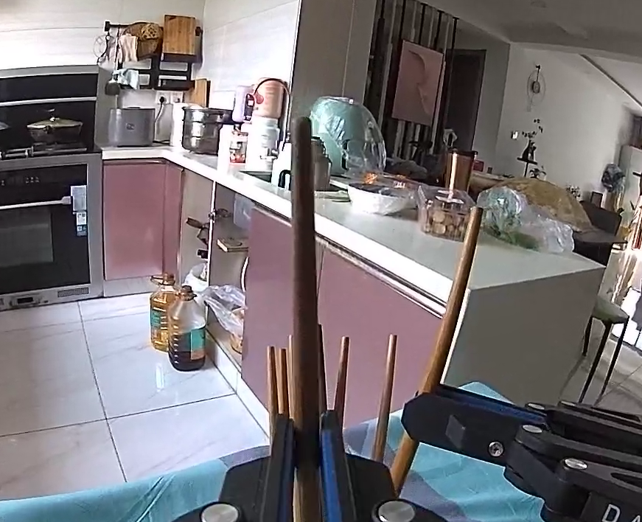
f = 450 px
What is the direct line distance between pixel column 358, row 77 and pixel column 101, row 88 in metres?
2.0 m.

In this picture, how far from the camera is pixel column 539, row 150 in metres?
4.5 m.

What is the distance between the camera and pixel column 420, row 267 in metres?
0.8 m.

